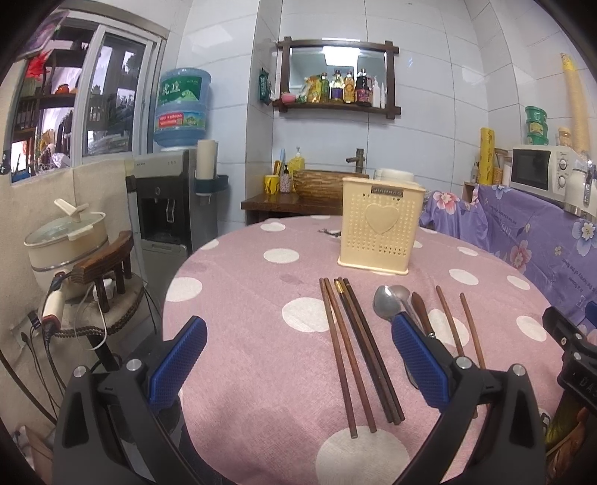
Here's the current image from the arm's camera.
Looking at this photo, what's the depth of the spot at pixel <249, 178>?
43.4 inches

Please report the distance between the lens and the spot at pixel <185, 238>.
36.5 inches

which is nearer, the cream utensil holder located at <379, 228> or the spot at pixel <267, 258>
The cream utensil holder located at <379, 228>

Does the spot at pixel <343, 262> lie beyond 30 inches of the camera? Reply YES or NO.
NO

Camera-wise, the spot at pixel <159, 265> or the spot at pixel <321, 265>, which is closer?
The spot at pixel <321, 265>

